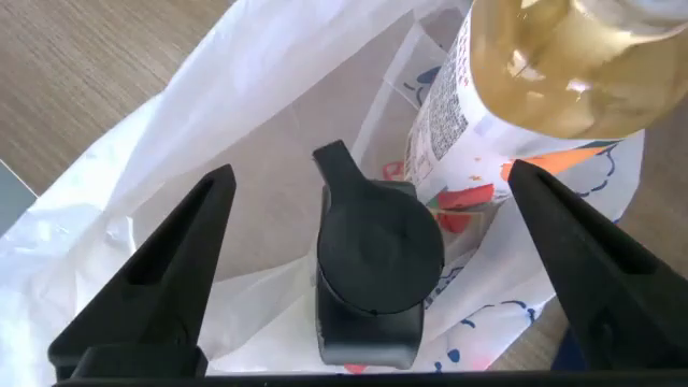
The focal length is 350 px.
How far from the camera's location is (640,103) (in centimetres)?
9.8

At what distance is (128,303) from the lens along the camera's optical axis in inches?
2.65

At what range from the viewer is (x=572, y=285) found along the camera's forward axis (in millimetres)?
86

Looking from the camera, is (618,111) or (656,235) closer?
(618,111)

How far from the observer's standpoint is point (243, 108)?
159 mm

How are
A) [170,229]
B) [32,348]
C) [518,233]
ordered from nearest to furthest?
[170,229], [32,348], [518,233]

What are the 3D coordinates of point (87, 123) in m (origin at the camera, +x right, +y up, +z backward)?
(-0.179, 0.048, -0.246)

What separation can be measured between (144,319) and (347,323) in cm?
5.9

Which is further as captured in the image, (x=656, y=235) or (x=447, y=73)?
(x=656, y=235)

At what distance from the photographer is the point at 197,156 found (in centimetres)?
16.2

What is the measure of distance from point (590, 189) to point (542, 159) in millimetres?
70

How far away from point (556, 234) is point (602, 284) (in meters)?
0.019

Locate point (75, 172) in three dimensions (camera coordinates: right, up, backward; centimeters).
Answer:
(-9.6, 0.7, -12.6)

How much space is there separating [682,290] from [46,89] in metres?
0.351

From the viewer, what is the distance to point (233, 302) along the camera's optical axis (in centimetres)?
19.9

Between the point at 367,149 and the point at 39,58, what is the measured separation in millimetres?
257

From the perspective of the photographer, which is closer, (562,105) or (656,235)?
(562,105)

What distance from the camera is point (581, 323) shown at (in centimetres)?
8.3

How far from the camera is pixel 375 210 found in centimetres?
8.5

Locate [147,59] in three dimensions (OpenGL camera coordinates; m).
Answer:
(-0.147, 0.100, -0.267)

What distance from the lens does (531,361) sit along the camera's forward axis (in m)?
0.198

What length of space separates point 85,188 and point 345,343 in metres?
0.105

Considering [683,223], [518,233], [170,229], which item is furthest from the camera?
[683,223]
